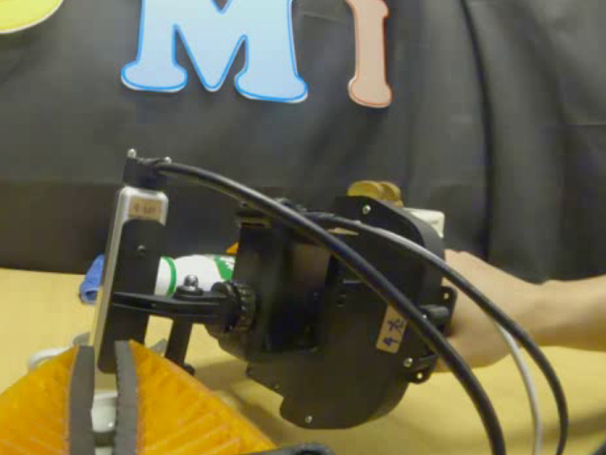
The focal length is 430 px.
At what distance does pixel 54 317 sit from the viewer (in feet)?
1.57

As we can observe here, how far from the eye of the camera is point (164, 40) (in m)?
0.70

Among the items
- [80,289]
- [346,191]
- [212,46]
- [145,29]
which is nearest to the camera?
[80,289]

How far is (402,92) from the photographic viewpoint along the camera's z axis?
103.5 centimetres

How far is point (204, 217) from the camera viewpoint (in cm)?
79.7

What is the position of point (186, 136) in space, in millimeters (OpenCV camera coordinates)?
(-215, -195, 747)

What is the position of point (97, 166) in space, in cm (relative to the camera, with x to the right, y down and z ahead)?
(-36.0, -12.2, 66.9)

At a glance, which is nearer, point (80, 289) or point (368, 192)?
point (80, 289)

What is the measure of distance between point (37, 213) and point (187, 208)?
0.28 m

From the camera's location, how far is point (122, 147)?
0.69 meters

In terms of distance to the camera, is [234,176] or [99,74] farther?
[234,176]

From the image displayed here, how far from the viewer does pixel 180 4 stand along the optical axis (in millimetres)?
708

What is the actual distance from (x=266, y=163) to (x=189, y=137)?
17.1cm

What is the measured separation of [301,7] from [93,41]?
0.49 meters

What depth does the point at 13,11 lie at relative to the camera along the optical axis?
1.753 feet

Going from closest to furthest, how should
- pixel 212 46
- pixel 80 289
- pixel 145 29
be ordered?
1. pixel 80 289
2. pixel 145 29
3. pixel 212 46

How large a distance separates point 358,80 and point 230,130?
1.192 ft

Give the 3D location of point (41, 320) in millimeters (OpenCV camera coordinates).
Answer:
(-323, 151, 460)

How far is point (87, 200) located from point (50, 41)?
0.35 meters

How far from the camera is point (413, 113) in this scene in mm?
1058

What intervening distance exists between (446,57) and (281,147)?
2.233ft

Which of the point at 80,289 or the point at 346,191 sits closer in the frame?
the point at 80,289

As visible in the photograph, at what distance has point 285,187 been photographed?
0.88 meters
